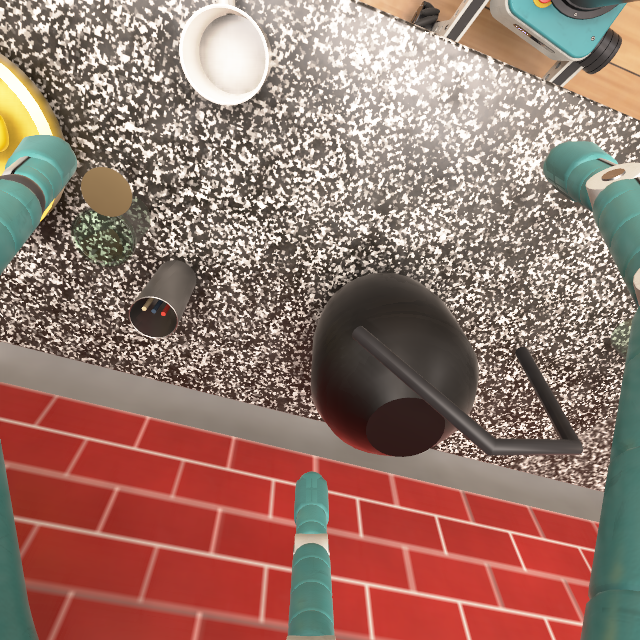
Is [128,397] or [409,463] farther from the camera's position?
[409,463]

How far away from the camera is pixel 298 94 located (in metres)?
0.568

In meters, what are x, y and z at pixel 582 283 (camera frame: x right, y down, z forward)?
(0.393, -0.055, 0.703)

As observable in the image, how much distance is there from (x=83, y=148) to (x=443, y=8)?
1.141m

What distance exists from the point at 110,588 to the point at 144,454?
20.8 centimetres

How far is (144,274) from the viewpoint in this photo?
68.2 cm

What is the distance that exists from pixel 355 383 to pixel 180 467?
1.204ft

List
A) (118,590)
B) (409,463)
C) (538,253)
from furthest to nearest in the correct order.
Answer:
(409,463) > (538,253) > (118,590)

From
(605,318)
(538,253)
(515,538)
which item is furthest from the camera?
(515,538)

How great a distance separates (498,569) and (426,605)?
0.173m

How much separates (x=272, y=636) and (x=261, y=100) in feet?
2.150

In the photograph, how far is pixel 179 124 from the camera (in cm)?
58.2

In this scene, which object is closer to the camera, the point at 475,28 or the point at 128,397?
the point at 128,397

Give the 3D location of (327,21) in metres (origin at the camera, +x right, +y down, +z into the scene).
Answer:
(0.008, -0.338, 0.531)

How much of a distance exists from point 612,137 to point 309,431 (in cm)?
80.9

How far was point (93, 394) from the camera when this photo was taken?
0.976 m

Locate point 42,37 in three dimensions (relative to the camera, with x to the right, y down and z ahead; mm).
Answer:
(-316, -321, 533)

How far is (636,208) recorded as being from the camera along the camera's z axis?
10.1 cm

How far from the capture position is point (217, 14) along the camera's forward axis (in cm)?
50.2

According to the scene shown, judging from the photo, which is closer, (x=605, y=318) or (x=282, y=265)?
(x=282, y=265)

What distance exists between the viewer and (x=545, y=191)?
2.075ft

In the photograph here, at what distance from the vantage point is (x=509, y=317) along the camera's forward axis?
0.730 metres

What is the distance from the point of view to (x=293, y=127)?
23.08 inches
